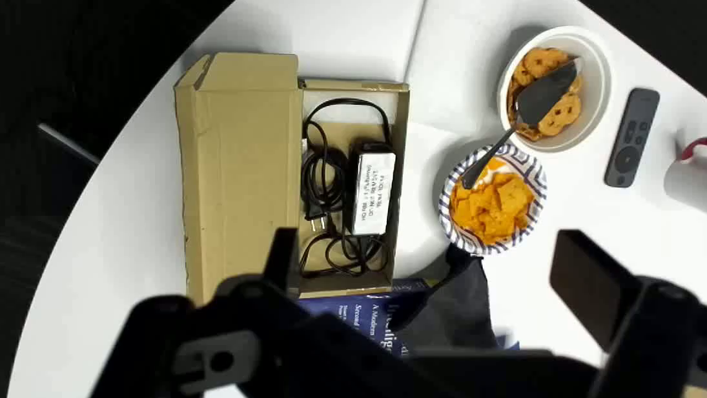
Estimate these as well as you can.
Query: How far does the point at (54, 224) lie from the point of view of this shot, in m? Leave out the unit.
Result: 1.282
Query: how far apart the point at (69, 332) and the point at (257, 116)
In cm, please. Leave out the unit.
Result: 36.0
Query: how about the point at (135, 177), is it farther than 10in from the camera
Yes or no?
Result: Yes.
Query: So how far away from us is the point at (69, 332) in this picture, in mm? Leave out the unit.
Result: 566
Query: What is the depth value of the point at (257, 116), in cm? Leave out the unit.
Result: 48.0
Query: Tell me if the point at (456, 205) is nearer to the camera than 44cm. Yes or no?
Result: No.
